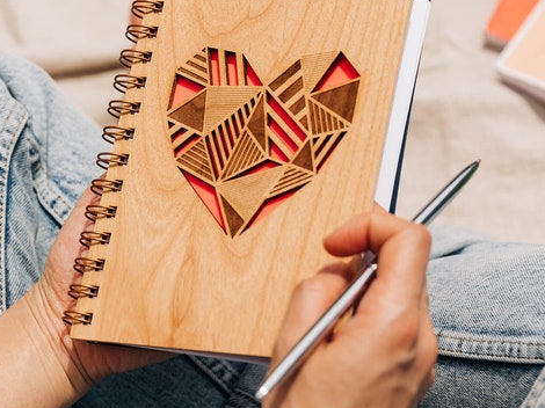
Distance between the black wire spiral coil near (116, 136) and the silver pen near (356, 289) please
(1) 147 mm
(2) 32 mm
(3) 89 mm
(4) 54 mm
1

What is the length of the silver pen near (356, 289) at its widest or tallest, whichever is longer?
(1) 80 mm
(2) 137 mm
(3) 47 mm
2

